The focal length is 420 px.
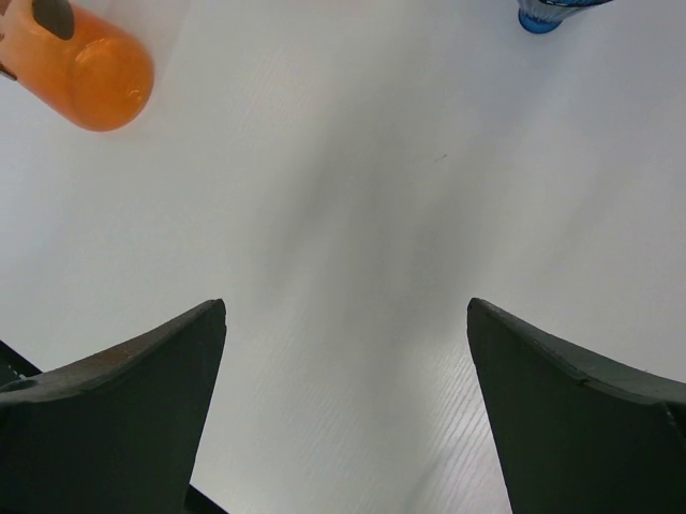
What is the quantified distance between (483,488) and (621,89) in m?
0.290

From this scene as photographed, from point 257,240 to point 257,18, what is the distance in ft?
0.595

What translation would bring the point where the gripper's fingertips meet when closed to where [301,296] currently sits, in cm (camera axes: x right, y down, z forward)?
(-3.3, 1.0, 16.6)

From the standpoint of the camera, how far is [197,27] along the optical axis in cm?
34.7

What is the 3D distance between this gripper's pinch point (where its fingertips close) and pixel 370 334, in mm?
161

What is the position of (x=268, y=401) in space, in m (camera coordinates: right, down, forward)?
(-0.060, 0.107, 0.316)

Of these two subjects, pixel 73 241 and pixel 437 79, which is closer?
pixel 437 79

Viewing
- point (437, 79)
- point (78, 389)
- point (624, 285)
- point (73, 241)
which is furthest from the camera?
point (73, 241)

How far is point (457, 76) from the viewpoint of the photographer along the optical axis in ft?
1.000

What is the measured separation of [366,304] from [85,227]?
0.819ft

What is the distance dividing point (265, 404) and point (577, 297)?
235 mm

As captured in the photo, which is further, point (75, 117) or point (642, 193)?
point (75, 117)

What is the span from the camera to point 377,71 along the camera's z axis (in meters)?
0.316

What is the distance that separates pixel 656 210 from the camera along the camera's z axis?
10.83 inches

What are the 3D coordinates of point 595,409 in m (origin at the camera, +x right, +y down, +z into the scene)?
(0.043, 0.026, 0.072)

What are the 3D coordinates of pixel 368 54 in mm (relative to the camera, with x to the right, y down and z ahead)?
(15, -157, 318)

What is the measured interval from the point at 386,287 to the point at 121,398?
0.234m

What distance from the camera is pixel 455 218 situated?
299mm

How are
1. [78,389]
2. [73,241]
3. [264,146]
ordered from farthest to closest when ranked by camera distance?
[73,241] > [264,146] > [78,389]

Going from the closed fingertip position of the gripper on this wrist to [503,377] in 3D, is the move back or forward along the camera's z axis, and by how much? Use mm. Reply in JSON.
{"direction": "back", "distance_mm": 35}

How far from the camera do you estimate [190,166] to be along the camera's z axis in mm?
340

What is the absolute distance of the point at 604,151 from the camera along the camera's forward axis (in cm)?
28.3

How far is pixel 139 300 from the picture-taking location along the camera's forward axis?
34.1 centimetres

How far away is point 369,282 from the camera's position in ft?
1.008

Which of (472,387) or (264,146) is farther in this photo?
(264,146)

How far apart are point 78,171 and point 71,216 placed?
0.130ft

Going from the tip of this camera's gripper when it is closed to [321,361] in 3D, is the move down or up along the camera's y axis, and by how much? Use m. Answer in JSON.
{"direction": "down", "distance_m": 0.058}
